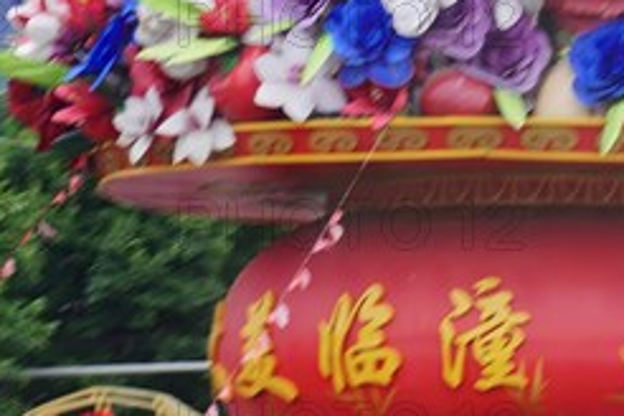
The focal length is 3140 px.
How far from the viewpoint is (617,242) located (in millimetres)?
11620

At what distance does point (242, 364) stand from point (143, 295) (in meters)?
19.7

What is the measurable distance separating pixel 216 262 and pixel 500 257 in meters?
20.9

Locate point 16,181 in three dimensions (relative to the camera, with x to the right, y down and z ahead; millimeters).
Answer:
(-2941, -267, 31420)

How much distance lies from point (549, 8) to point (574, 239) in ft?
2.93

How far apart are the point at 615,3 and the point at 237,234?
2171cm

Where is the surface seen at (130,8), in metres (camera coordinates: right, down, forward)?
(-0.70, -0.76, 12.06)

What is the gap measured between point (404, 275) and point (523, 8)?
1.12 metres

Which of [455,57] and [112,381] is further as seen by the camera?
[112,381]

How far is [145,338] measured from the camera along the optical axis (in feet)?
106

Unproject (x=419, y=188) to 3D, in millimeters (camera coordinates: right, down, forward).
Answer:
(402, -71, 11710)

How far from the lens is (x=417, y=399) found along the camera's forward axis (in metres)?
11.5

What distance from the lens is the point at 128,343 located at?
32602 mm

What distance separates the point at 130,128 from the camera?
1181cm

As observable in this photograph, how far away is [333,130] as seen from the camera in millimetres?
11260

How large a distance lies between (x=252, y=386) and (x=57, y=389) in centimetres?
1978

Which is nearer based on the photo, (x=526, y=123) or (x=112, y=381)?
(x=526, y=123)

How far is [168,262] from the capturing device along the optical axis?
31.7 m

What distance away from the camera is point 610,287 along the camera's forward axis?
1149 cm

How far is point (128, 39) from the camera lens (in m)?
12.1

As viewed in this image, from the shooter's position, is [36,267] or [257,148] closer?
[257,148]
